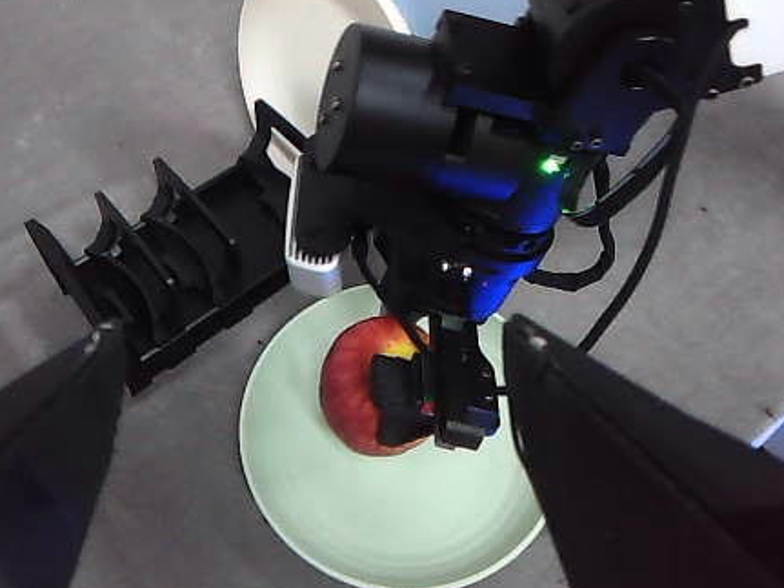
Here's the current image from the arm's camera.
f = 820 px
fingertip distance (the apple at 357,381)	37.8 cm
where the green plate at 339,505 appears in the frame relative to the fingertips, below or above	Below
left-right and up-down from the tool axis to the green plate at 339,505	Right 1.5 cm / down 28.8 cm
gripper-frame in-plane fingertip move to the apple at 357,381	Right 2.6 cm / down 21.6 cm
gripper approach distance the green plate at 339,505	28.6 cm
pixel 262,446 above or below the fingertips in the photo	Below
